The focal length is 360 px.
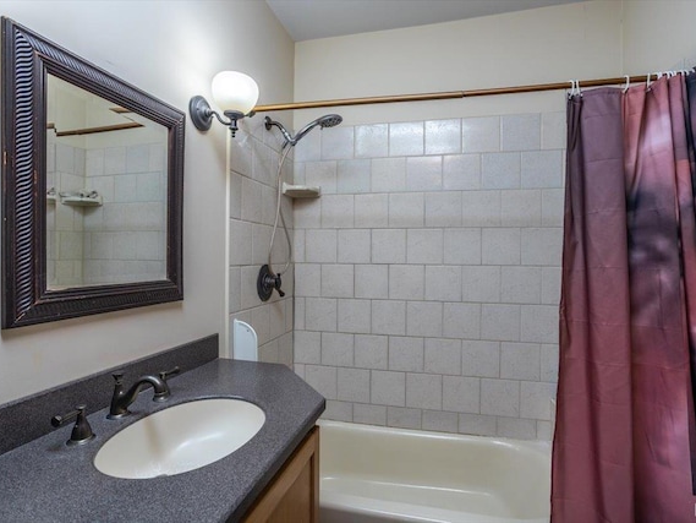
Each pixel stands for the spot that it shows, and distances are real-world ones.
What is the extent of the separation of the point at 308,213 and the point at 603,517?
1.83m

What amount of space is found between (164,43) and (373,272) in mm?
1396

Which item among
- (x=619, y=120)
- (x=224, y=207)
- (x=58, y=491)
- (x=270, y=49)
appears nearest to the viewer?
(x=58, y=491)

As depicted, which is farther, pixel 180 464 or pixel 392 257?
pixel 392 257

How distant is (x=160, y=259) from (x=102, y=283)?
0.22m

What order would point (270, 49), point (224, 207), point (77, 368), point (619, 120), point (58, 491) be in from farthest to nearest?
1. point (270, 49)
2. point (224, 207)
3. point (619, 120)
4. point (77, 368)
5. point (58, 491)

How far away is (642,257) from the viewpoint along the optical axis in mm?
1067

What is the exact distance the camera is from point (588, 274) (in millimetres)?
1104

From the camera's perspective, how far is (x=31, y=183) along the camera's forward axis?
0.80 m

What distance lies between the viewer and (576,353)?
3.64ft

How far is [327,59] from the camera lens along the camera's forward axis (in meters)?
2.17

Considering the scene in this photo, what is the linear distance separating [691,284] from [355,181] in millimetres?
1528

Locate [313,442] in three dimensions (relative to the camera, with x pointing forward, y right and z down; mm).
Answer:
(1009, -96, 509)

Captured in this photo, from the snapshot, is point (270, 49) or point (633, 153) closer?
point (633, 153)

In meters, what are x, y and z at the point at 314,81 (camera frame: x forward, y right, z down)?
(2.20, -0.20, -1.10)

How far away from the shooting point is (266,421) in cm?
89

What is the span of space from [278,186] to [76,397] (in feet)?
4.31

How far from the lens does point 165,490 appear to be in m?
0.64

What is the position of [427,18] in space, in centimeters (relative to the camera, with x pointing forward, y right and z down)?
(197, 44, -133)

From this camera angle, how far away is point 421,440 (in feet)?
6.36

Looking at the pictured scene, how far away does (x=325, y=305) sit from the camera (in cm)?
215

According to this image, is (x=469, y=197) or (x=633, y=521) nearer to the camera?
(x=633, y=521)

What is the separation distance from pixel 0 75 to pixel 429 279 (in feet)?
5.83
